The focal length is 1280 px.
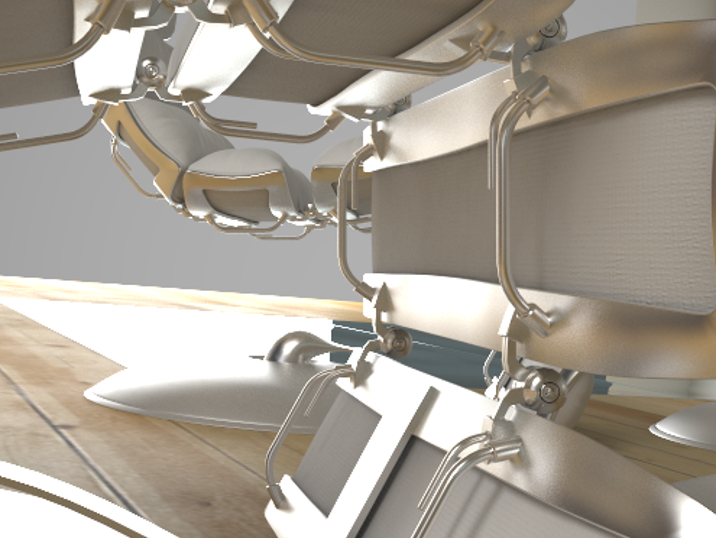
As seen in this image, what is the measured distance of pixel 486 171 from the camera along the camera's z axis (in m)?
0.64

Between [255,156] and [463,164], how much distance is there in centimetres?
90

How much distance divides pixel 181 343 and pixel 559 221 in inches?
94.9

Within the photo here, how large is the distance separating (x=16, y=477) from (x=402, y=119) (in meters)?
0.31

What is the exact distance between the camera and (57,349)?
8.07 feet

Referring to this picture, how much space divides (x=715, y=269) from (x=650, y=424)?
1591mm

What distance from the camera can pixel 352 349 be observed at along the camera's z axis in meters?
1.79

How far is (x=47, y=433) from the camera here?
4.50 ft

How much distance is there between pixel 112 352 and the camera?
249 centimetres

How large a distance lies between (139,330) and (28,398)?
1584 millimetres

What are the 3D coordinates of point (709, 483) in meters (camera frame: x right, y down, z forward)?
(0.29, 0.18, 1.08)

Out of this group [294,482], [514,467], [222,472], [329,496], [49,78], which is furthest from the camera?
[222,472]

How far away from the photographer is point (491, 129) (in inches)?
21.8

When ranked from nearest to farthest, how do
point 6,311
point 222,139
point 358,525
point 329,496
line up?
point 358,525
point 329,496
point 222,139
point 6,311

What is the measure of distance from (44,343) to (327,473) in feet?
6.11

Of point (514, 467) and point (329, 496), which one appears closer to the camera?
point (514, 467)

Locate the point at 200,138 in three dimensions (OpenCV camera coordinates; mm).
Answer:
(-201, -167, 1633)

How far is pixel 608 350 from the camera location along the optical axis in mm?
490

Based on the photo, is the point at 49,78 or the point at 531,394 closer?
the point at 531,394

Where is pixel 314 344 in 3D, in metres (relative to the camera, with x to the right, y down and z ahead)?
(-0.06, 0.11, 1.78)

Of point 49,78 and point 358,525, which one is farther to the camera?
point 49,78

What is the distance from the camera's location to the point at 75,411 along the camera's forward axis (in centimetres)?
157

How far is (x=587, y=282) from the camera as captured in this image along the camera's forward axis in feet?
1.69
